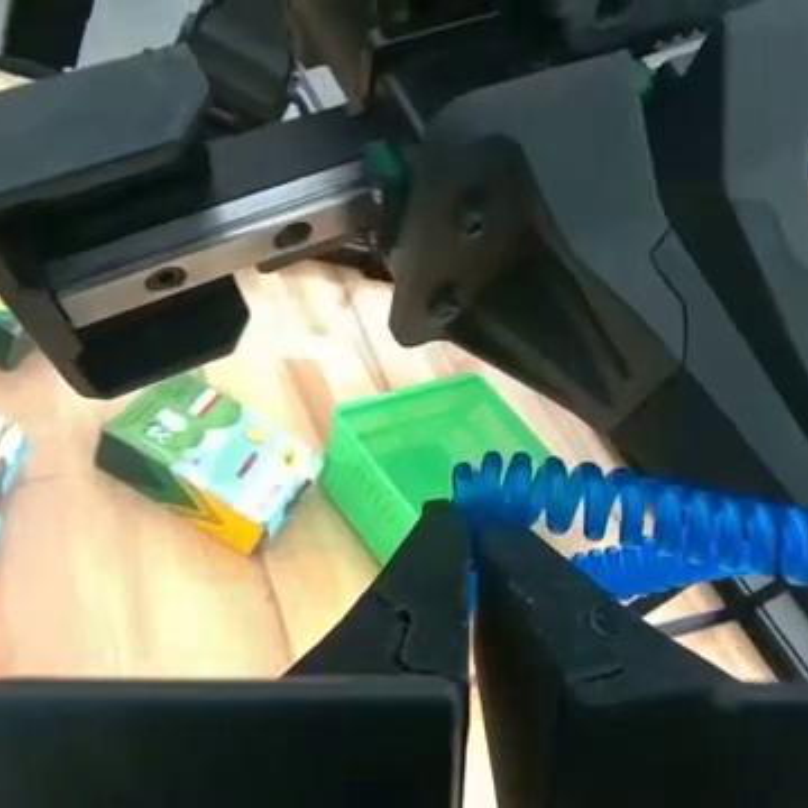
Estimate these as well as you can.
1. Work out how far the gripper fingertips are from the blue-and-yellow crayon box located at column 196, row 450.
30.3 cm
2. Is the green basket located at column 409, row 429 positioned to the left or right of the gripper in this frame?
Left
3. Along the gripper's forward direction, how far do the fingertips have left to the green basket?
36.3 cm
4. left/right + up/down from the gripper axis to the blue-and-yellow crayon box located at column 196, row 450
12.4 cm to the left / 10.1 cm down
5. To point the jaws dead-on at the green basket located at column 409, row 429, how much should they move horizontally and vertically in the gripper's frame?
1.1 cm to the left / 13.2 cm down
